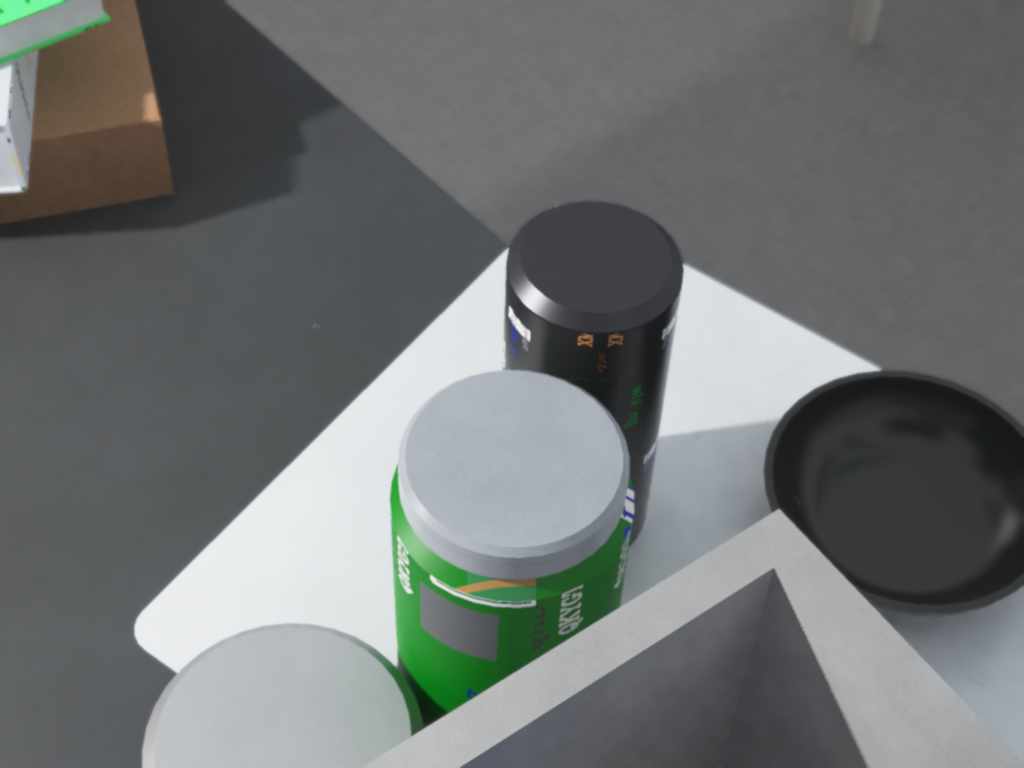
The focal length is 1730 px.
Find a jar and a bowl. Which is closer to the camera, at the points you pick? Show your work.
Jar: at (503, 530), depth ≈ 46.9 cm
Bowl: at (905, 489), depth ≈ 62.3 cm
Depths: 46.9 < 62.3
Answer: jar
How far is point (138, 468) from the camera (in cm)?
62.6
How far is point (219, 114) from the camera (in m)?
0.742
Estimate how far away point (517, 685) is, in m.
0.440
